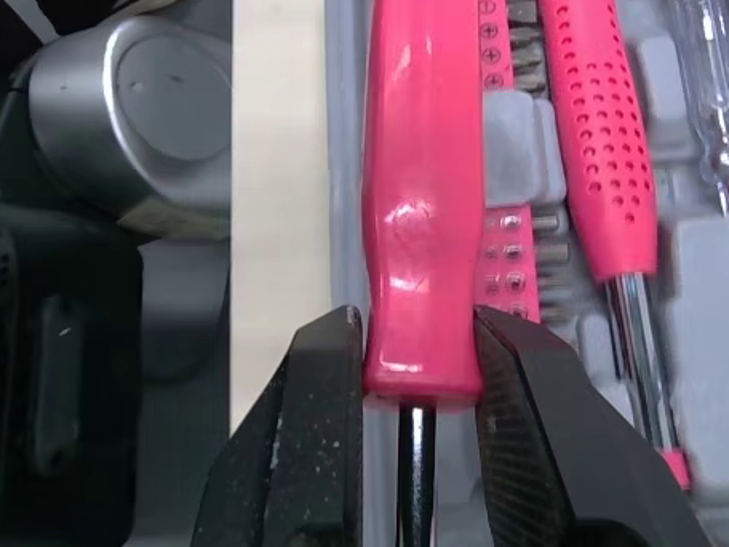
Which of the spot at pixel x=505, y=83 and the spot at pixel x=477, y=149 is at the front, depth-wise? the spot at pixel x=477, y=149
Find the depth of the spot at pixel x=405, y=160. 10.0 cm
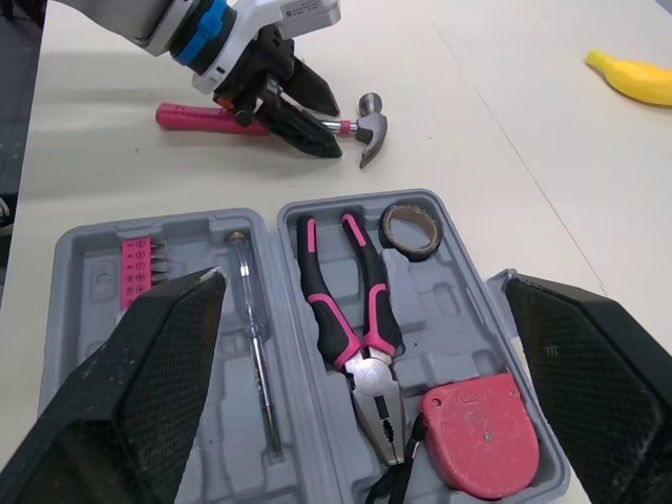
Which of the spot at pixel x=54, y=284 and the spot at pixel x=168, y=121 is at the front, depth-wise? the spot at pixel x=54, y=284
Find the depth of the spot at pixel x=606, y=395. 6.6 cm
